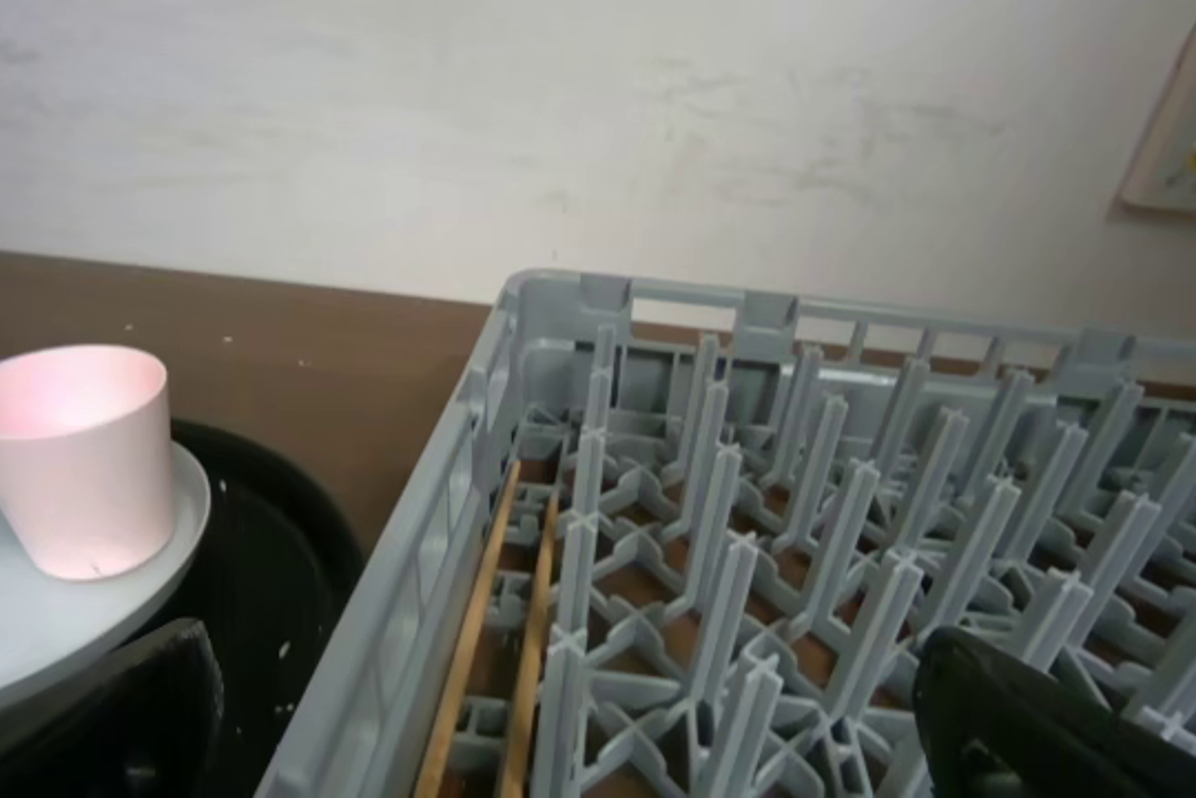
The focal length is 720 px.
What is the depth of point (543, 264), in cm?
61.0
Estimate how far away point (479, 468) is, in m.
0.313
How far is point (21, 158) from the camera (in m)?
0.623
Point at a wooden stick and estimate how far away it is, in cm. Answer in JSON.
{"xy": [441, 734], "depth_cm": 24.8}
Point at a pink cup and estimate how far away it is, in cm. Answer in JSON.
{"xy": [83, 490], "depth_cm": 28.2}
